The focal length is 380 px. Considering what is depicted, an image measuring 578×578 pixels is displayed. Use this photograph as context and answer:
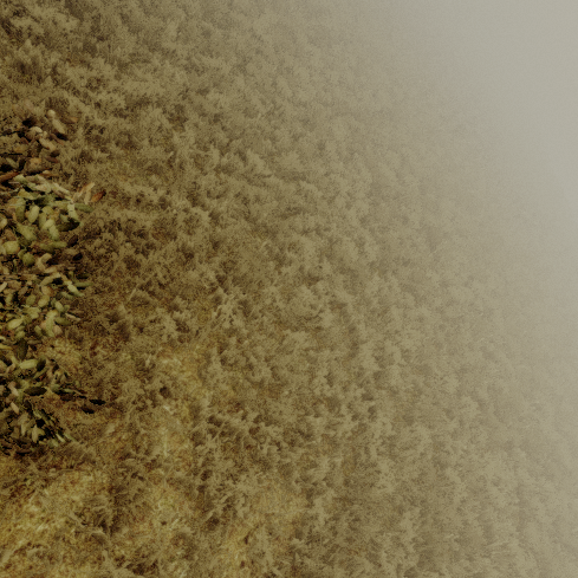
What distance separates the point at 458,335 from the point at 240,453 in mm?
6753

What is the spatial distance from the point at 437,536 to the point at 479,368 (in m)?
5.08

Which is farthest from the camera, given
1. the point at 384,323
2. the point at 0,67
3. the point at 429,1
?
the point at 429,1

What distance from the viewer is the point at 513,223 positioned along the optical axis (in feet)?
64.6

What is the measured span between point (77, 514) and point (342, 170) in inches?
377

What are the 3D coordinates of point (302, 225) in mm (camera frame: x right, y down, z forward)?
(293, -1325, 8180)

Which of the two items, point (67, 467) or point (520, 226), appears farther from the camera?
point (520, 226)

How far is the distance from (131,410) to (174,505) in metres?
1.32

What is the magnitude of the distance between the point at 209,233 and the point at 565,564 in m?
9.87

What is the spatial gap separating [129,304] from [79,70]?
12.6 feet

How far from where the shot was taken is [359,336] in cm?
777

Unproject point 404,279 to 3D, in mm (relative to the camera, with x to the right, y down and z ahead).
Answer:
(2852, -203, 9198)

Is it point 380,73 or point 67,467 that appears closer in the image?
point 67,467

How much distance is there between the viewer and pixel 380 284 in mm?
8935

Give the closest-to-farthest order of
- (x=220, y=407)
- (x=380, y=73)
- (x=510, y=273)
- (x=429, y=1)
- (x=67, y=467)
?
(x=67, y=467) < (x=220, y=407) < (x=510, y=273) < (x=380, y=73) < (x=429, y=1)

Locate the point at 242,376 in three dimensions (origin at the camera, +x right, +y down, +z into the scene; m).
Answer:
(-0.69, 1.34, 5.68)

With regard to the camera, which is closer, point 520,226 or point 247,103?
point 247,103

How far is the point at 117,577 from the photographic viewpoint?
317 cm

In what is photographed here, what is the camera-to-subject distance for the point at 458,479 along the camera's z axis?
6.57 metres

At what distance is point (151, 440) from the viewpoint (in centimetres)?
448

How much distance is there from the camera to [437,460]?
7.17 m

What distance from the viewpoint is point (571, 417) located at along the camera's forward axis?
11951 millimetres
